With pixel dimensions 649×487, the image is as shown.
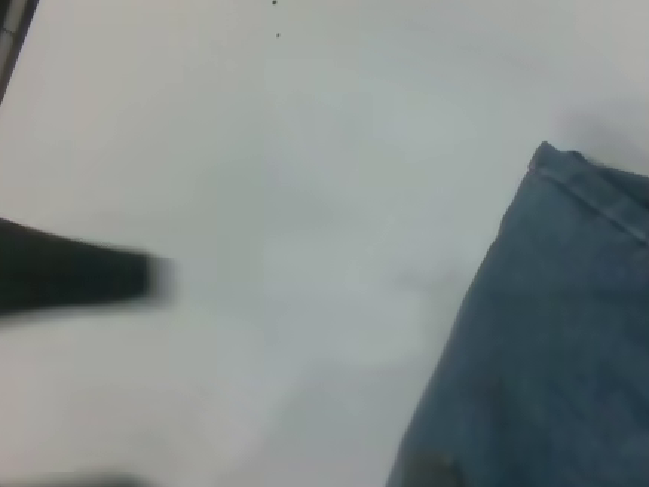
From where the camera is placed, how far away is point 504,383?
0.408 meters

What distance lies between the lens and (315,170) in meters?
0.560

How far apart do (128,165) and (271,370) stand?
0.835ft

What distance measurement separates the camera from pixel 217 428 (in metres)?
0.578

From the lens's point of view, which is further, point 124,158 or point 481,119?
point 124,158

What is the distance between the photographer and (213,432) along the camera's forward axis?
22.82 inches

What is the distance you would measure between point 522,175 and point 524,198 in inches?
0.74

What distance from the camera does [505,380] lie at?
1.338 feet

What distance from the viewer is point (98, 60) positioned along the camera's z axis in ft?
2.607

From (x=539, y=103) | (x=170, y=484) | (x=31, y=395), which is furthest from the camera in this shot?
(x=31, y=395)

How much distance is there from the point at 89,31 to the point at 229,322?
360 mm

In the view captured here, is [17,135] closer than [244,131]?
No

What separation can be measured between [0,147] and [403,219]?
544mm

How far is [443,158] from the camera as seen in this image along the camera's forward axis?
0.486 metres

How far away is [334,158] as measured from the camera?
0.550 metres

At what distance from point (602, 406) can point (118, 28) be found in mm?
561

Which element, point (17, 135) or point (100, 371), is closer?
point (100, 371)

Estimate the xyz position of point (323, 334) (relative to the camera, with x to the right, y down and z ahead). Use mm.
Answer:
(-1, 53, 525)

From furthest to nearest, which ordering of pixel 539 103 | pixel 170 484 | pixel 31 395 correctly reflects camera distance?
pixel 31 395
pixel 170 484
pixel 539 103

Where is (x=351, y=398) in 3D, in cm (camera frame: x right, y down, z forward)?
(1.5, 8.6, 49.6)

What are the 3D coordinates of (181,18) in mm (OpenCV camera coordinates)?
(-110, -175, 713)

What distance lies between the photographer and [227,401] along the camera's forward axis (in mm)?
576

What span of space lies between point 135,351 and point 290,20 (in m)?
0.261
